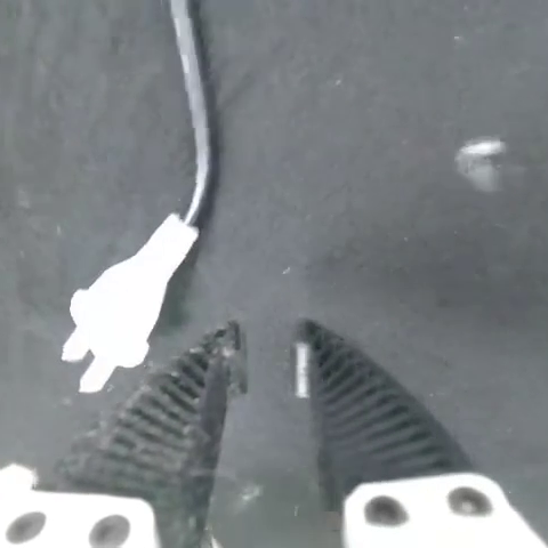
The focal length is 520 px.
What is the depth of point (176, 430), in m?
0.092
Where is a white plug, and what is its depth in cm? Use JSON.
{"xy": [113, 313], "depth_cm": 14.8}
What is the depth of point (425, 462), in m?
0.085
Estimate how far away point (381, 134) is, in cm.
12.0
